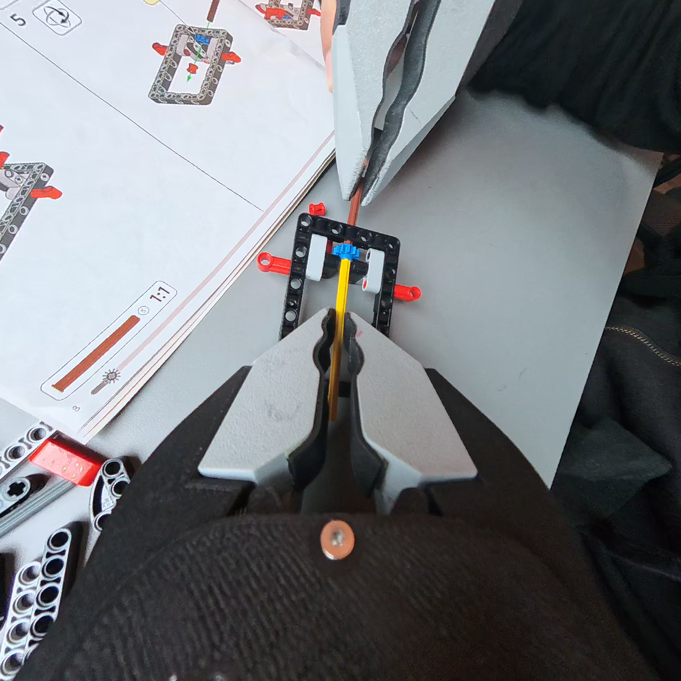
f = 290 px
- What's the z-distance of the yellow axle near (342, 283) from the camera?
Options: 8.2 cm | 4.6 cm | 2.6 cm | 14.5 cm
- 14.5 cm
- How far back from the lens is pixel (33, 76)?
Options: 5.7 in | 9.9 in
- 5.7 in
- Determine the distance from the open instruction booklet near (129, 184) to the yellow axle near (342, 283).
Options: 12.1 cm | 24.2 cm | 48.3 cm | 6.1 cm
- 12.1 cm
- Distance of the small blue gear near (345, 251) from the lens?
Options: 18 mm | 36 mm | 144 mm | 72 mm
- 144 mm
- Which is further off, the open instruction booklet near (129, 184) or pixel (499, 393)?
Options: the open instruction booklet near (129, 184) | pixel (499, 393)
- pixel (499, 393)
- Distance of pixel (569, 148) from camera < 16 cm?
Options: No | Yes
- No
